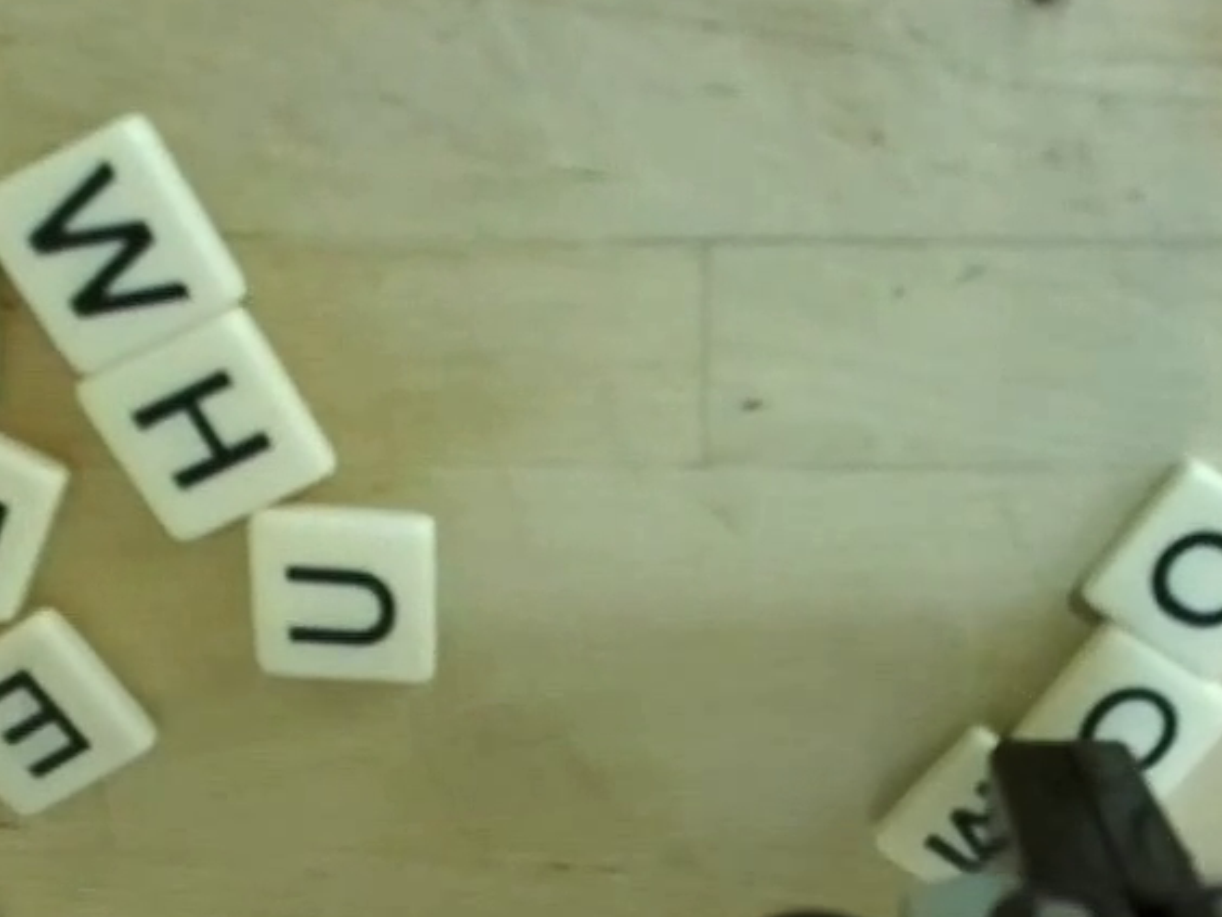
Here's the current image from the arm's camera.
What does the lettered tile near 94,222 measure across? Tell me briefly.
Answer:
Somewhere near 1.9 cm.
